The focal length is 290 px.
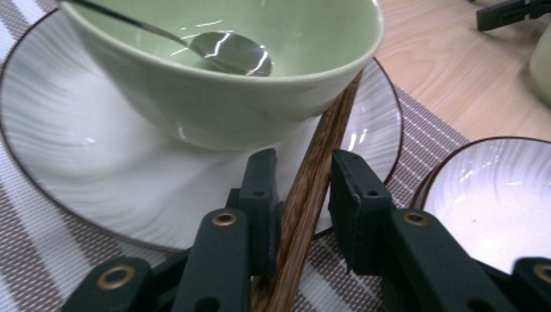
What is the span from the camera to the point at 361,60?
0.095 m

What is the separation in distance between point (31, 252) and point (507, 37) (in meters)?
0.451

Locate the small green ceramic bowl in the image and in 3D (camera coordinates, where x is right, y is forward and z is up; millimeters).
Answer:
(213, 89), at (-17, 81, 19)

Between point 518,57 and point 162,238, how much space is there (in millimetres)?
378

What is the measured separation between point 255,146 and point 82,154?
0.254 feet

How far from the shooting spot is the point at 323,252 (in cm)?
13.2

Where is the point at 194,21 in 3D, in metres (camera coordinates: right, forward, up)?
(-0.046, 0.161, 0.075)

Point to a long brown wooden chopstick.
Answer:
[310,195]

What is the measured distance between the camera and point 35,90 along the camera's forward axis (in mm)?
123

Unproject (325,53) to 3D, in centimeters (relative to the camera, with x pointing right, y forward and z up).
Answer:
(2.7, 15.1, 5.4)

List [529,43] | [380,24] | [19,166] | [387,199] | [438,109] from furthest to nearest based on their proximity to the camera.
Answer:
1. [529,43]
2. [438,109]
3. [380,24]
4. [19,166]
5. [387,199]

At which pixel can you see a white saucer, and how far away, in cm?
[73, 161], 12.1 cm

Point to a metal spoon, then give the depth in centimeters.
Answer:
(227, 49), 16.5 centimeters

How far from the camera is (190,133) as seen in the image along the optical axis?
0.108 m

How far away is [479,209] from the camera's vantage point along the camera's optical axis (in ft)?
0.470

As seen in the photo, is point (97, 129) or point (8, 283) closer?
point (8, 283)

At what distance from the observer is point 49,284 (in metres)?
0.105

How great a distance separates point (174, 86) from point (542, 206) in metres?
0.191

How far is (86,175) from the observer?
12.0 centimetres

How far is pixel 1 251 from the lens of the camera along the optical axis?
4.23 inches

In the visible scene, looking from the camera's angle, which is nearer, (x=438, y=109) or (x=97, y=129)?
(x=97, y=129)
